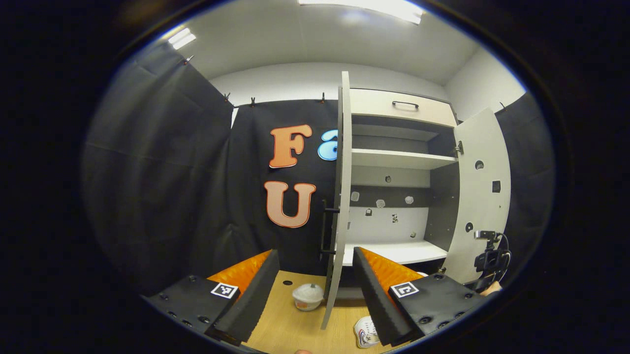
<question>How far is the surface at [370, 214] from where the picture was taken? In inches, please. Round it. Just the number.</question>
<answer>28</answer>
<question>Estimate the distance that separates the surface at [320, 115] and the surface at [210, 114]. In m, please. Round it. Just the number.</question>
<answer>0.74</answer>
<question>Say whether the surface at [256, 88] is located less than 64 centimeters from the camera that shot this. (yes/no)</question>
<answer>No.</answer>
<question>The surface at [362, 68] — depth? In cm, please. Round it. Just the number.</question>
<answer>144</answer>
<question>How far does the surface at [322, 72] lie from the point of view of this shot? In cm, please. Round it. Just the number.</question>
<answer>144</answer>
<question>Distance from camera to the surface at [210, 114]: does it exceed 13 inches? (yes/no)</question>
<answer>Yes.</answer>
